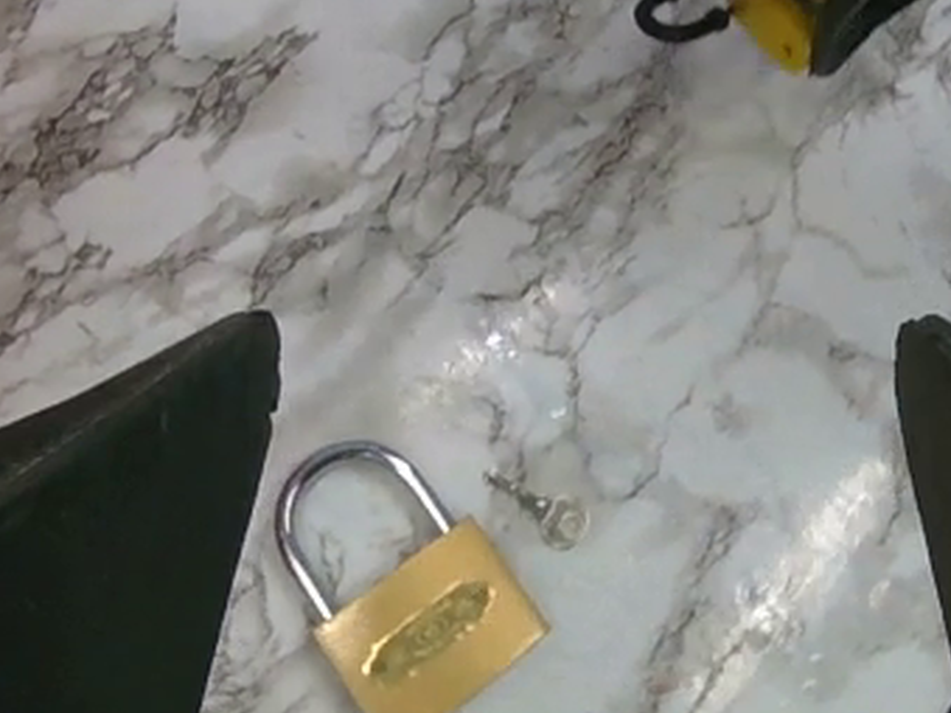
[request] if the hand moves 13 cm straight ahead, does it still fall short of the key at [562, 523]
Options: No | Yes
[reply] No
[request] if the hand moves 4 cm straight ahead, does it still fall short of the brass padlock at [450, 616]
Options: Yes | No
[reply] Yes
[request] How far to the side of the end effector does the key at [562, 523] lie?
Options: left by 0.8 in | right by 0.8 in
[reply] left by 0.8 in
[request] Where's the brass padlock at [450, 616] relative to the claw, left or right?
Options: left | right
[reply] left
